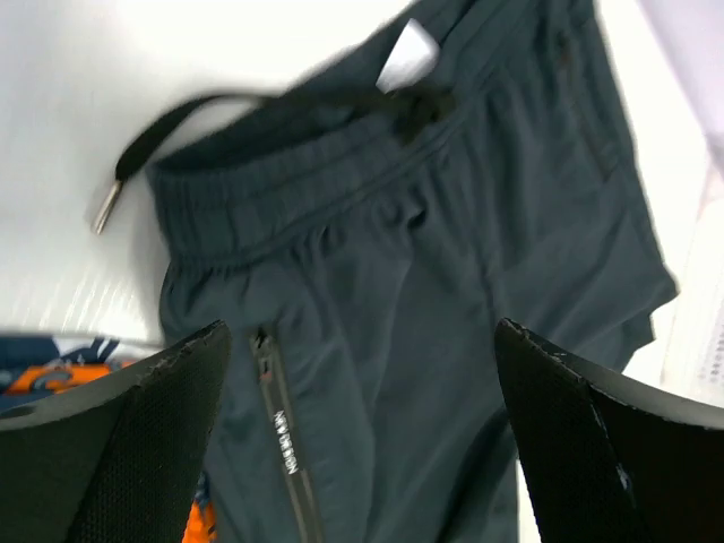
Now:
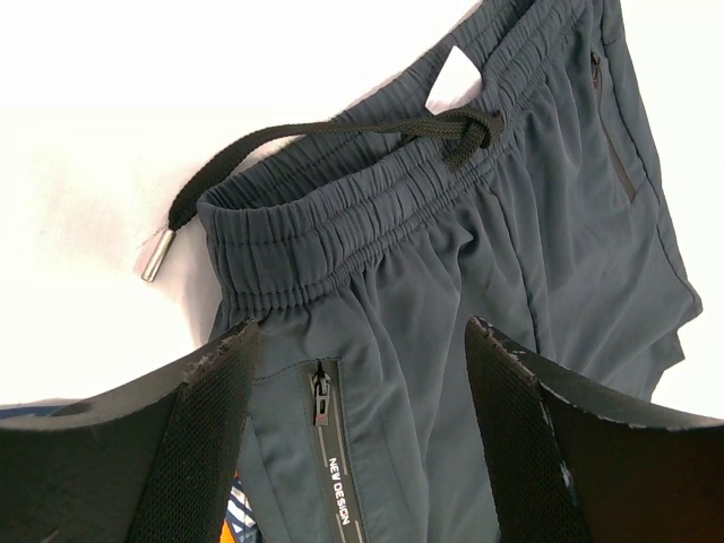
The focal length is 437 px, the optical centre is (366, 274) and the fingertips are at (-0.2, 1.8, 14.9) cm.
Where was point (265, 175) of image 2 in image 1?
[210, 148]
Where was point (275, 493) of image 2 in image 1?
[222, 442]
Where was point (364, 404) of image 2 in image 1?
[304, 363]
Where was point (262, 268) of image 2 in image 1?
[203, 233]
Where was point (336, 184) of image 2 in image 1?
[279, 156]
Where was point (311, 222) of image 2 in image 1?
[250, 189]
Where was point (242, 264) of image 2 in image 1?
[185, 228]
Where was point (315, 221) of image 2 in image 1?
[254, 189]
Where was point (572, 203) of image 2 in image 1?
[537, 181]
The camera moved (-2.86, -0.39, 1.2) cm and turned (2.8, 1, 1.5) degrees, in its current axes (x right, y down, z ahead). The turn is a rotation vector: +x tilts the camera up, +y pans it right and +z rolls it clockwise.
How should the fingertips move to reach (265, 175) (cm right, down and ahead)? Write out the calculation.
Same point in image 1: (210, 148)
Lens distortion: small
With the camera's turn undone = (210, 148) rotated by (-2.8, -1, -1.5) degrees = (200, 174)
Disparity in x = 200 - 265 = -65 px
Pixels from centre = 200 - 366 = -166 px
Depth = (focal length · move right - pixels from centre · move ahead) / disparity = (437 · (-2.86) - (-166) · 1.2) / (-65) = (-1249.82 - (-199.2)) / (-65) = -1050.62 / (-65) = 16.2 cm
Right of the camera = (x - centre x) · depth / focal length = (265 - 366) · 16.2 / 437 = -3.7 cm
Down from the camera = (y - centre y) · depth / focal length = (175 - 274) · 16.2 / 437 = -3.7 cm
From the fingertips = (right, down, depth) - fingertips = (-3.7, -3.7, 16.2) - (-0.2, 1.8, 14.9) = (-3.5, -5.5, 1.3) cm
If I closed now, would that point be between the fingertips? no
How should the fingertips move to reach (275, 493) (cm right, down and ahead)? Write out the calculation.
Same point in image 1: (222, 442)
Lens distortion: small
With the camera's turn undone = (222, 442) rotated by (-2.8, -1, -1.5) degrees = (215, 472)
Disparity in x = 215 - 275 = -60 px
Pixels from centre = 215 - 366 = -151 px
Depth = (focal length · move right - pixels from centre · move ahead) / disparity = (437 · (-2.86) - (-151) · 1.2) / (-60) = (-1249.82 - (-181.2)) / (-60) = -1068.62 / (-60) = 17.8 cm
Right of the camera = (x - centre x) · depth / focal length = (275 - 366) · 17.8 / 437 = -3.7 cm
Down from the camera = (y - centre y) · depth / focal length = (493 - 274) · 17.8 / 437 = 8.9 cm
From the fingertips = (right, down, depth) - fingertips = (-3.7, 8.9, 17.8) - (-0.2, 1.8, 14.9) = (-3.5, 7.1, 2.9) cm
If I closed now, would that point be between the fingertips? no
